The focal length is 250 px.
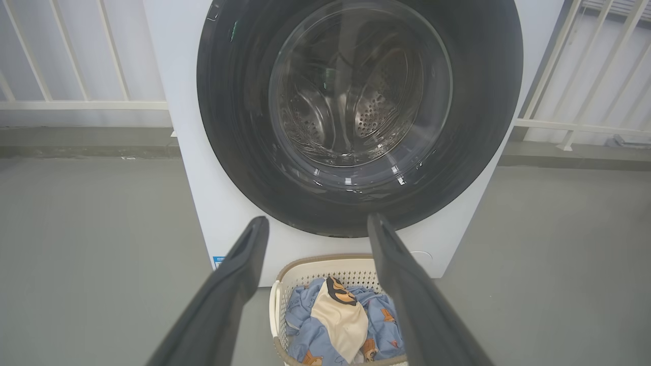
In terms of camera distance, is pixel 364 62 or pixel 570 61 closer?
pixel 364 62

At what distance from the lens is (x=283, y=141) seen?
1.434 ft

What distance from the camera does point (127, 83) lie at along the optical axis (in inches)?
42.39

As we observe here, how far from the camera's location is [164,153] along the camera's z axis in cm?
118.6

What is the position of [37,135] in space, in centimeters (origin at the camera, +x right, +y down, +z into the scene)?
(-133.4, -18.9, 113.6)

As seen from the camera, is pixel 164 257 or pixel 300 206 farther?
pixel 164 257

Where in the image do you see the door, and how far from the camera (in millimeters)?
[229,126], 377 millimeters

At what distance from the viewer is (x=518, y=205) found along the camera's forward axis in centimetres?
101.0

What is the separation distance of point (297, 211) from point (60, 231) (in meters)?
0.827

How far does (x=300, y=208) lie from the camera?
1.510 feet

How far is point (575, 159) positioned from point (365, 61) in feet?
4.997

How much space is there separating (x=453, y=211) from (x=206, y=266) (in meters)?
0.629

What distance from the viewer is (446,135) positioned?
16.72 inches

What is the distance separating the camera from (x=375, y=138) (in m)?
0.486

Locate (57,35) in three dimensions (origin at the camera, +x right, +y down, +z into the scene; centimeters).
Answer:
(-103.2, -54.9, 93.6)

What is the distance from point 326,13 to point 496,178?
1.202 m

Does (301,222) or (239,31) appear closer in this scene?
(239,31)

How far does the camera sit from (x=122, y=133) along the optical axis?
121.9 cm
